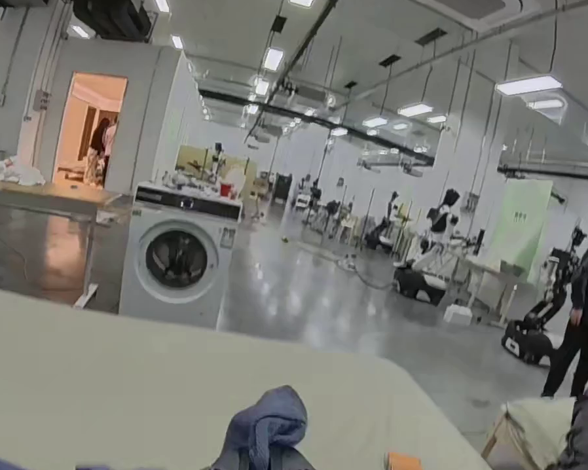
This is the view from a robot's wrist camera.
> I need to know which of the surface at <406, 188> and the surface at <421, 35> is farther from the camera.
the surface at <406, 188>
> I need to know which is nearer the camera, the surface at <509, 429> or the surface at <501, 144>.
the surface at <509, 429>
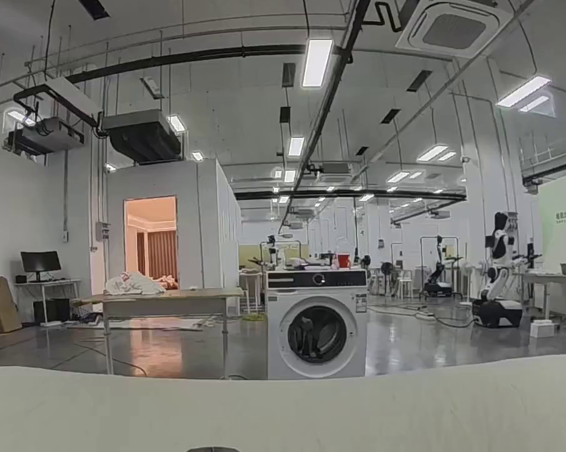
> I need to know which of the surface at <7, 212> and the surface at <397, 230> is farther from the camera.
the surface at <397, 230>
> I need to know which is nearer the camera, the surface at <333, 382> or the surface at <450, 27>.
the surface at <333, 382>
